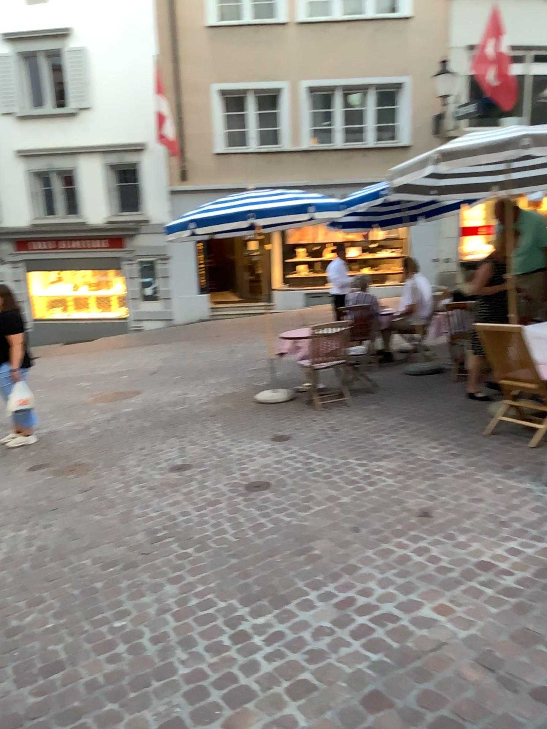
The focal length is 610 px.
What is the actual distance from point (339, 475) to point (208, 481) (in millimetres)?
945

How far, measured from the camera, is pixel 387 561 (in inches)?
116

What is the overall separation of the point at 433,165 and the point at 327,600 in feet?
10.8

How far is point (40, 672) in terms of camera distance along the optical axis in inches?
94.3

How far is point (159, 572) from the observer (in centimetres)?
310

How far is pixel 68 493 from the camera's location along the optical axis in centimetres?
449

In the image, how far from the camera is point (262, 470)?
4.51 m

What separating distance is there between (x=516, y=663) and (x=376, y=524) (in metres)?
1.30

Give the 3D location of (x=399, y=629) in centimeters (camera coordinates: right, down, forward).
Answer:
(50, 107, 238)

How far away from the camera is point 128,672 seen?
233 cm

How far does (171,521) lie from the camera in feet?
12.3

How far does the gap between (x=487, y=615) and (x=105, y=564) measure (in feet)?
6.41

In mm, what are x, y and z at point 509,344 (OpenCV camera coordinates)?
(1788, -90, 4574)

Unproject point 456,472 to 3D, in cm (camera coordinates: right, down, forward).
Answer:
(122, 77, 404)

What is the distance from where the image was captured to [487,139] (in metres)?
4.27

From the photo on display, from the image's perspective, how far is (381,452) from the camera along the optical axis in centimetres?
460

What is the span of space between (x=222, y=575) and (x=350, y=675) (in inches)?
39.2
